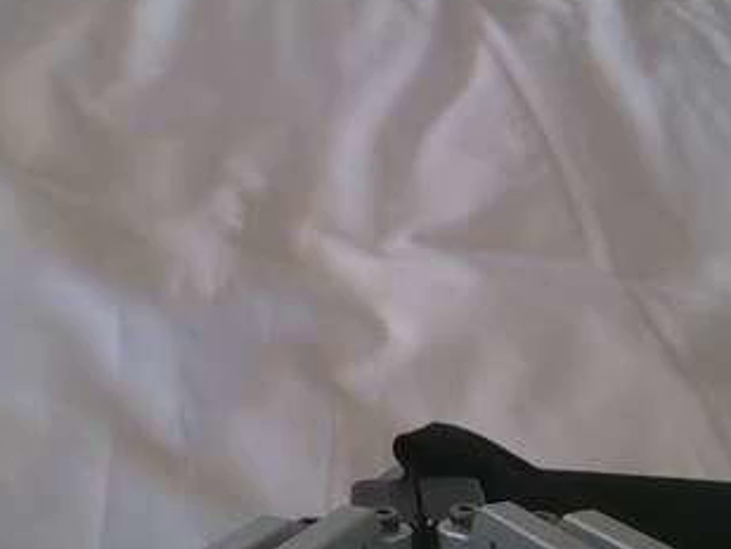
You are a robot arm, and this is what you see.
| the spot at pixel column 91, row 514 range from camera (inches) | 9.2 |
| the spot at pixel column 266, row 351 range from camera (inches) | 12.1 |
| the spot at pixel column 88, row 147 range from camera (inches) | 14.6 |
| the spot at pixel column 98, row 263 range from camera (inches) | 11.9 |
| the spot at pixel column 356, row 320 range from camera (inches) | 13.3 |
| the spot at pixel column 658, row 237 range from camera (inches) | 18.1 |
